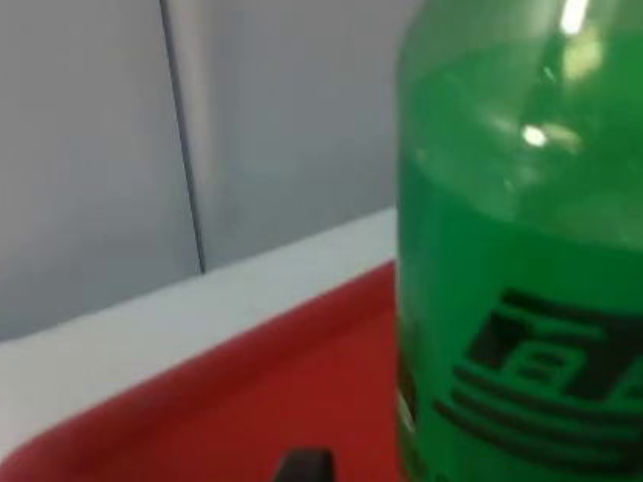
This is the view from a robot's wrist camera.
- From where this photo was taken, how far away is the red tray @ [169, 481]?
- I'd say 0.280 meters.
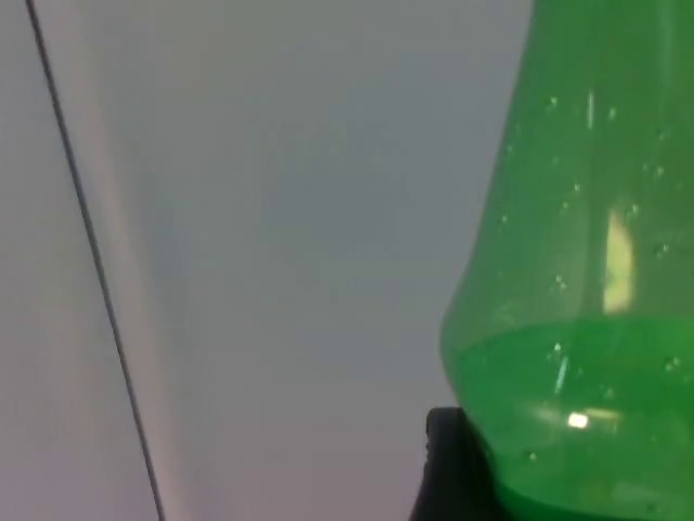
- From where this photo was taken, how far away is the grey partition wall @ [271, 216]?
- I'd say 0.367 meters.
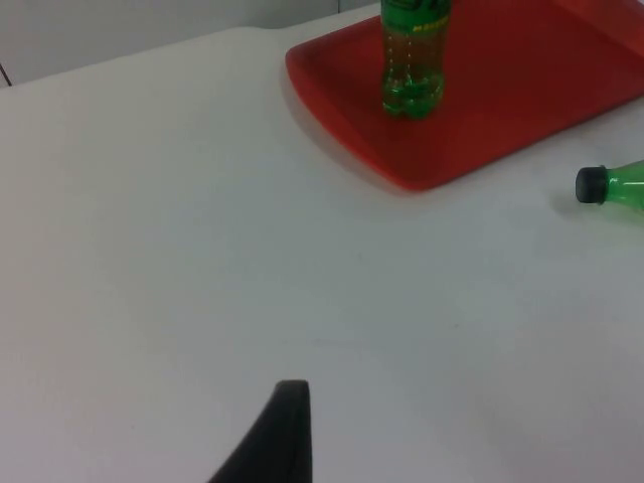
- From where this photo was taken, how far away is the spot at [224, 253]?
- I'd say 0.518 meters.
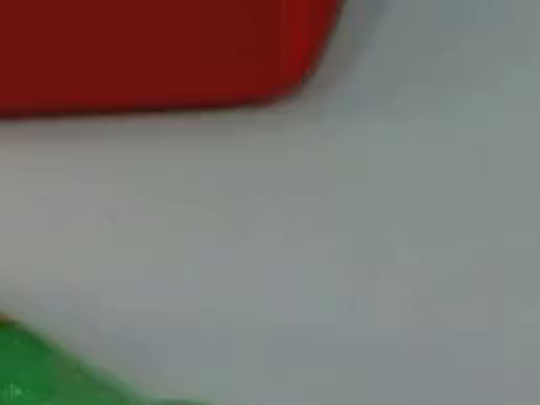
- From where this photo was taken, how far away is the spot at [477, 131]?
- I'd say 0.519 meters.
